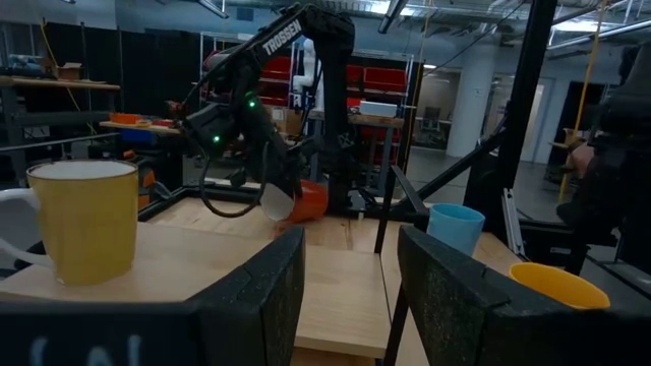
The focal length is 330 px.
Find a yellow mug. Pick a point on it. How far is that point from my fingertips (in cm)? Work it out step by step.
Where the fingertips would meet: at (358, 244), depth: about 11.0 cm
Yellow mug: at (82, 193), depth: about 30.8 cm
Forward = object depth - fingertip depth = 30.8 - 11.0 = 19.8 cm
Right of the fingertips: about -24.2 cm
Down from the fingertips: about -1.3 cm
Total distance = sqrt(forward^2 + right^2 + down^2) = sqrt(19.8^2 + (-24.2)^2 + (-1.3)^2) = 31.3 cm
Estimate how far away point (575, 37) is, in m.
4.181
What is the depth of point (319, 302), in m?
0.363
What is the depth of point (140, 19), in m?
4.432
